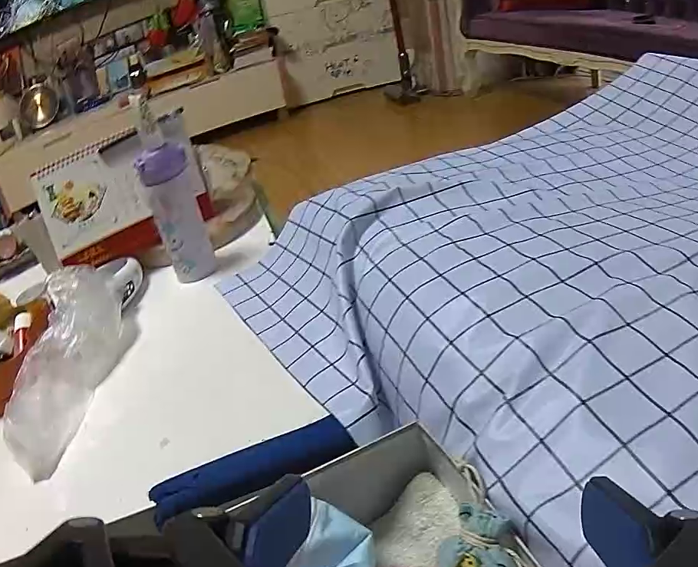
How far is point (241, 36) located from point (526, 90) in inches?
51.38

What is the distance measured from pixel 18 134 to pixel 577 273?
2.734m

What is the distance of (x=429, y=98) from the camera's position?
8.038 feet

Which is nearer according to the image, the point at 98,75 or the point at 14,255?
the point at 14,255

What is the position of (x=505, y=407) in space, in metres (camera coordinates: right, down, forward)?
(0.099, 0.079, 0.350)

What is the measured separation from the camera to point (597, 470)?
0.925 ft

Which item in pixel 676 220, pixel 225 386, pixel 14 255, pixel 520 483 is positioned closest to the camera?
pixel 520 483

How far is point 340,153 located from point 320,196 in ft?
4.363

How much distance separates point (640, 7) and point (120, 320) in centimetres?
214.4

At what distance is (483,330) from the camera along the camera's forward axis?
0.407 m

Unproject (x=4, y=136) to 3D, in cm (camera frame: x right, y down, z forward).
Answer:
(-167.9, -73.6, 234.5)

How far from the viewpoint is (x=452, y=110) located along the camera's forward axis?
2226 millimetres

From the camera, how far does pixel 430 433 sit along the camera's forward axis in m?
0.371

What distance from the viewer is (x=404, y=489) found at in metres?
0.399

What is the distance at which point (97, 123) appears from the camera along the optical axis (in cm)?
232.4

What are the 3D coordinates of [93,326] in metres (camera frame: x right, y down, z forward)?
(-0.303, 0.043, 0.627)

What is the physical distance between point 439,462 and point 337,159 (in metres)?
1.675

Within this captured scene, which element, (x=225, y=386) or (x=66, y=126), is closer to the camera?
(x=225, y=386)

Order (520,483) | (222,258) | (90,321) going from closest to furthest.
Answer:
(520,483) → (90,321) → (222,258)

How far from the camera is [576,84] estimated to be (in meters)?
2.307

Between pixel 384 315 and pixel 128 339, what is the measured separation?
363mm

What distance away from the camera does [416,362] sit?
17.31 inches

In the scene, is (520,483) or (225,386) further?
(225,386)
